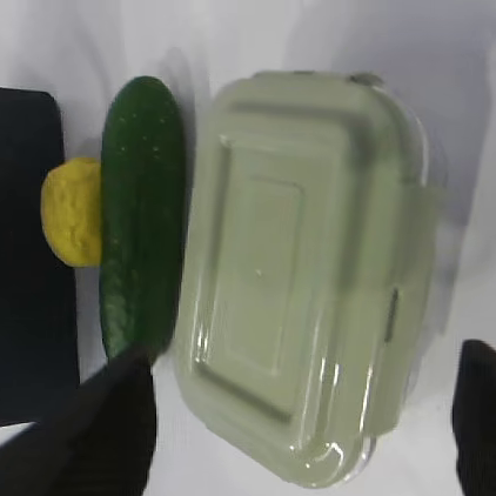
1. If this photo were printed across a two-page spread, which page would the lemon be on, right or left?
Left
2. Would the cucumber be on the left or right hand side of a person looking over the camera's shoulder?
Left
